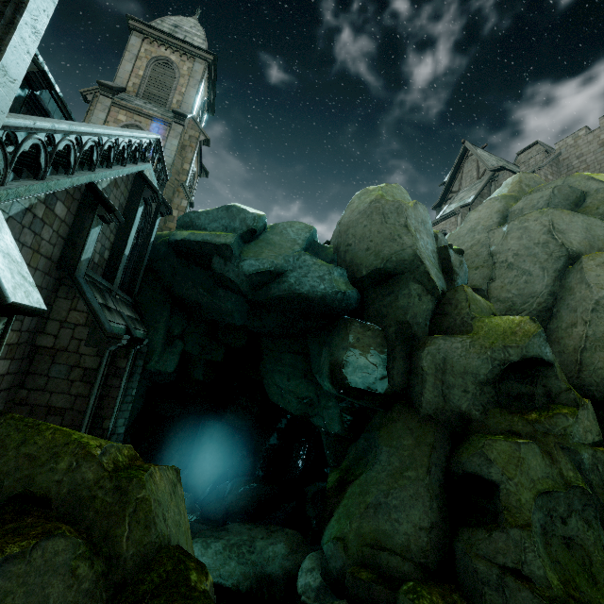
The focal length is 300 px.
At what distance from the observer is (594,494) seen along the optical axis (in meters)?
8.42

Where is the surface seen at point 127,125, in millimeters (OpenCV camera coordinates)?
(-10603, -10776, 18391)

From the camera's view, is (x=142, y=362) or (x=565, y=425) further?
(x=142, y=362)

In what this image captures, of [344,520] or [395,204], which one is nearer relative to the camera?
[344,520]

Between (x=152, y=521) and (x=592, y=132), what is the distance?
36210mm

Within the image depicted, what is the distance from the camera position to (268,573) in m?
12.9

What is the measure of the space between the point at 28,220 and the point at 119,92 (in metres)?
18.4

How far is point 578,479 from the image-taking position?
8.22m

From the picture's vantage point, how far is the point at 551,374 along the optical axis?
10.1m

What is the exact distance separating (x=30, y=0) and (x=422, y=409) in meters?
12.5

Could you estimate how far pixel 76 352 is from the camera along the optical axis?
7395 millimetres

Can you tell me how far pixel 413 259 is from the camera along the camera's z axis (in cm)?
1134

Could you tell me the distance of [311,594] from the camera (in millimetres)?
9562

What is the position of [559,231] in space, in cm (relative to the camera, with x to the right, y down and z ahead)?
(1080, -295, 1268)

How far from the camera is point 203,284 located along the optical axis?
45.6ft

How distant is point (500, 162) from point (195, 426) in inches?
1548

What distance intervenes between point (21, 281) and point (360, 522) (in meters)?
10.8

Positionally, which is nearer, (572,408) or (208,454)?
(572,408)

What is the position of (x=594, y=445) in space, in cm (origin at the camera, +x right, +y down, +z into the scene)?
(892, 439, 922)

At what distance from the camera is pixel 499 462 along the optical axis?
8.27 m

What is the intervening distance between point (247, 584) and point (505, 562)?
10.4 meters

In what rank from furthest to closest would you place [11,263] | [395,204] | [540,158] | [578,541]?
[540,158], [395,204], [578,541], [11,263]

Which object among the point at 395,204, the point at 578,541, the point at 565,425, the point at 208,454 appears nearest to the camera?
the point at 578,541
